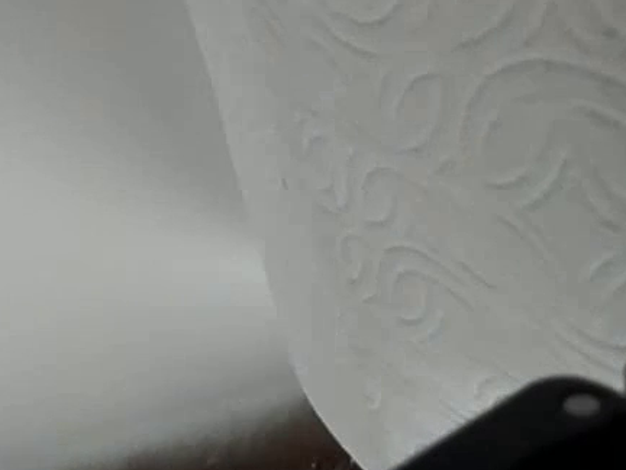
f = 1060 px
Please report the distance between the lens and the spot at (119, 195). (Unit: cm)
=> 46.2 cm
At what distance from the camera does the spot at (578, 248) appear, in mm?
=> 160 mm
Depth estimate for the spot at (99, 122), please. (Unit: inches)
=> 17.5 in
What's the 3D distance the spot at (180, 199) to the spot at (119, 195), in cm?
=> 2.4 cm
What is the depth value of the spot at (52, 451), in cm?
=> 51.9 cm
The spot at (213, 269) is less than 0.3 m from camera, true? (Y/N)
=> N
